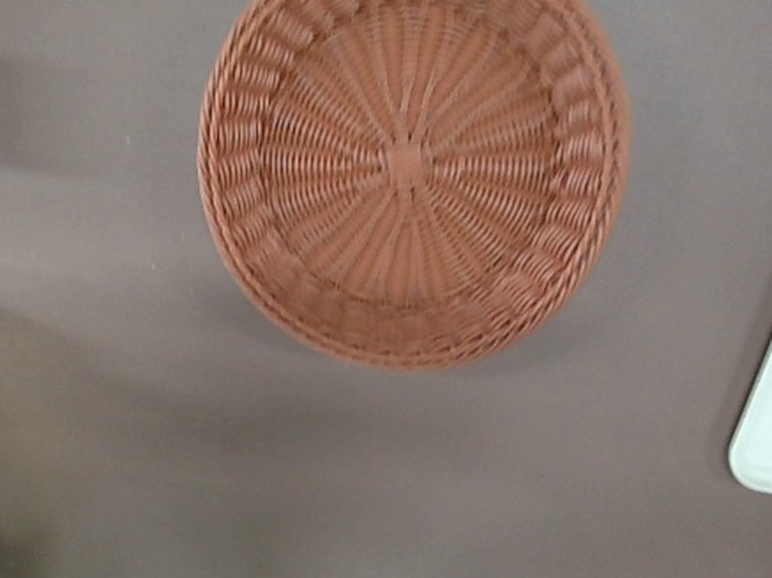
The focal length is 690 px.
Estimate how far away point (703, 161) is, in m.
0.50
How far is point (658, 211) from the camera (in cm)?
51.3
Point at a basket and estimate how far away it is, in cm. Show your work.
Location: (414, 121)
Edges: (198, 157), (626, 157)
Size in the image = 626 - 198 = 428 px
Real size ≈ 29.0 cm
Distance from the camera = focal length · real size / size in the image = 690 · 29.0 / 428 = 46.8 cm
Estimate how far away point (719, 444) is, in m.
0.57
